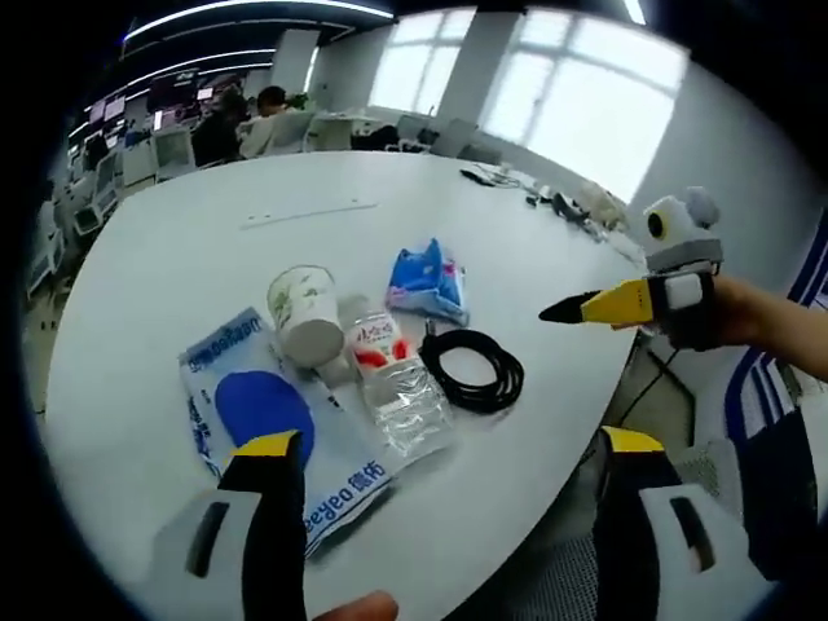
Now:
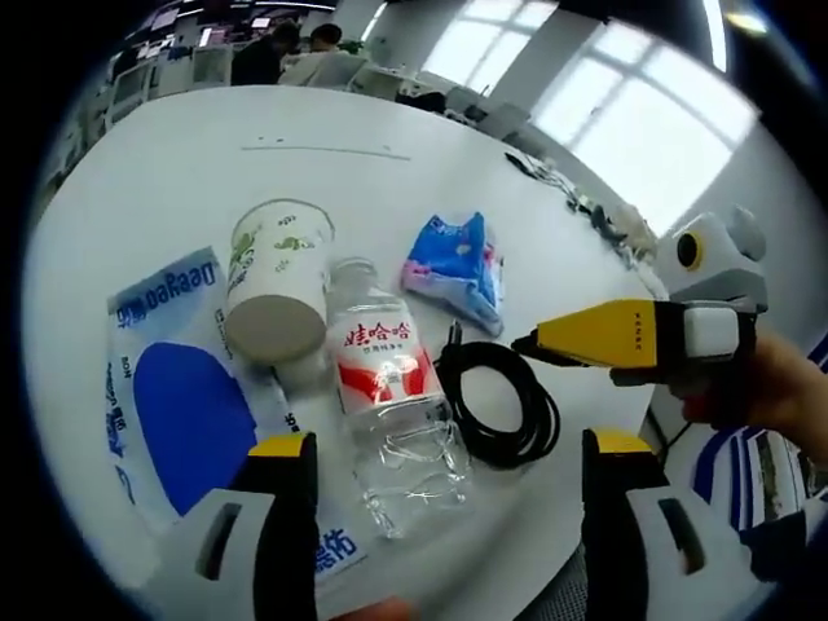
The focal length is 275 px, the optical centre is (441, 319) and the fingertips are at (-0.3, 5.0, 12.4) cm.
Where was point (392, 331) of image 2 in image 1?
[382, 329]
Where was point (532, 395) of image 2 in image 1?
[499, 359]
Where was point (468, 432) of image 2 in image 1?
[452, 392]
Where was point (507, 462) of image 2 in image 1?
[489, 410]
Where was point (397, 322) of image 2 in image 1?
[384, 323]
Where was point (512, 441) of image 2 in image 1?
[493, 394]
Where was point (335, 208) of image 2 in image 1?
[330, 262]
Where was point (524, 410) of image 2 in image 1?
[496, 370]
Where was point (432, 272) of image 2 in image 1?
[407, 291]
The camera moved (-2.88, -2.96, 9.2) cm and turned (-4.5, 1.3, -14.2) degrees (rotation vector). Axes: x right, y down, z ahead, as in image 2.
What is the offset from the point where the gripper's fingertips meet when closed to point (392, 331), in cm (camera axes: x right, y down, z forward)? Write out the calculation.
Match in image 1: (382, 329)
Lens distortion: small
With the camera's turn undone = (382, 329) rotated by (4.5, -1.3, 14.2) degrees = (377, 292)
Shift in y = 292 - 331 = -39 px
Pixels from centre = 292 - 319 = -27 px
Depth = (focal length * move down - pixels from centre * move ahead) / shift = (275 * (-2.96) - (-27) * 9.2) / (-39) = (-814 - (-248.4)) / (-39) = -565.6 / (-39) = 14.5 cm
Right of the camera = (x - centre x) * depth / focal length = (392 - 441) * 14.5 / 275 = -2.6 cm
Down from the camera = (y - centre y) * depth / focal length = (331 - 319) * 14.5 / 275 = 0.6 cm
From the fingertips = (right, down, depth) - fingertips = (-2.6, 0.6, 14.5) - (-0.3, 5.0, 12.4) = (-2.3, -4.4, 2.1) cm
Is that point where the fingertips would close? no
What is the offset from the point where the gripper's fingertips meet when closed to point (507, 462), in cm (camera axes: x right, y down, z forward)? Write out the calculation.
Match in image 1: (489, 410)
Lens distortion: too large to triangulate
Depth ≈ 17.5 cm
Right of the camera ≈ 4.8 cm
Down from the camera ≈ 10.3 cm
From the fingertips = (right, down, depth) - fingertips = (4.8, 10.3, 17.5) - (-0.3, 5.0, 12.4) = (5.1, 5.3, 5.1) cm
Is that point where the fingertips would close? no
